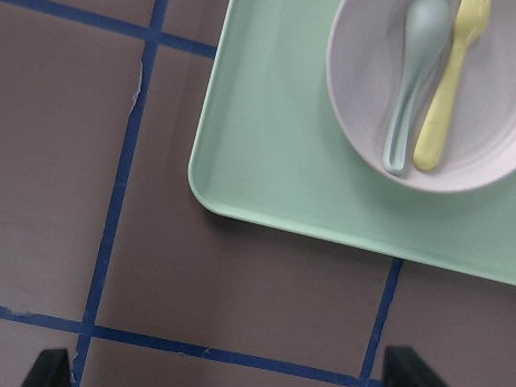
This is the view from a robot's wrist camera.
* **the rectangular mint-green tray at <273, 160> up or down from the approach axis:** Up.
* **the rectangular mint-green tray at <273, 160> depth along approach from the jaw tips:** 26.6 cm.
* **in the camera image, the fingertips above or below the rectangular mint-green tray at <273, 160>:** Below.
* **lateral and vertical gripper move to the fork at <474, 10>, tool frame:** 19.9 cm to the right, 15.7 cm up.
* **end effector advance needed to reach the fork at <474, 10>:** 27.6 cm.
